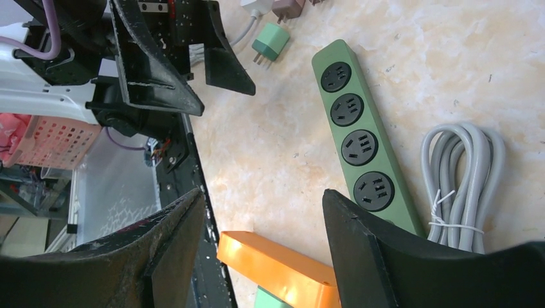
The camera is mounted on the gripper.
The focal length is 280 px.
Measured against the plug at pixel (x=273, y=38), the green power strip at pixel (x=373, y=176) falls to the right in the image.
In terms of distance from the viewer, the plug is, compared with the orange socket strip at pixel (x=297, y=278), farther.
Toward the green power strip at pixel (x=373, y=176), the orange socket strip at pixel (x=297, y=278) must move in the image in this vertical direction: up.
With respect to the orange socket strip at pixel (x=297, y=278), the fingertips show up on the left side of the frame.
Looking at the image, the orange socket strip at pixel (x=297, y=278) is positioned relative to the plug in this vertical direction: down.
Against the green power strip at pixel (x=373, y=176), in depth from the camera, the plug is farther.
